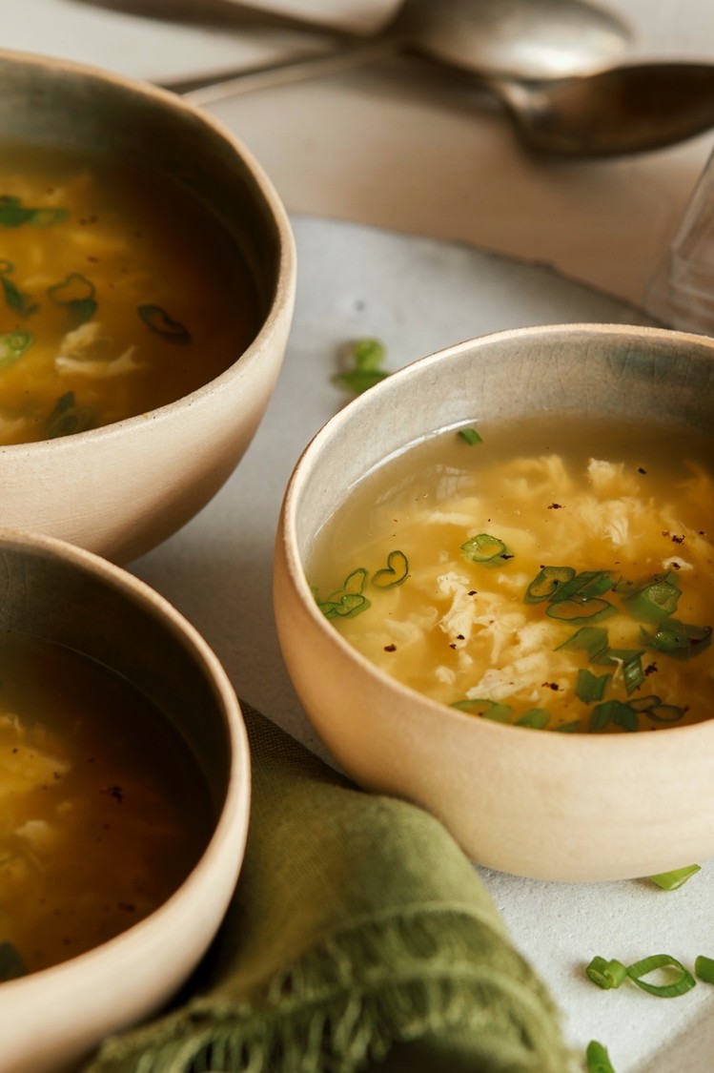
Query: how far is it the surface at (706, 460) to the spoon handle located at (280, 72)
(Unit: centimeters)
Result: Estimated: 24.3 cm.
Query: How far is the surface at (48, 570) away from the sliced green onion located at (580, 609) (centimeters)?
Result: Estimated: 11.6 cm.
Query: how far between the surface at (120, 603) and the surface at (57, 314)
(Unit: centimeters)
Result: Around 10.4 cm, point to point.
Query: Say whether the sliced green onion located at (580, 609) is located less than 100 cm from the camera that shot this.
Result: Yes
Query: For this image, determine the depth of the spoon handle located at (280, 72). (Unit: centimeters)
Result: Depth: 68.9 cm.
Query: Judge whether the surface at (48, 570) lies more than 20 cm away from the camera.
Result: Yes
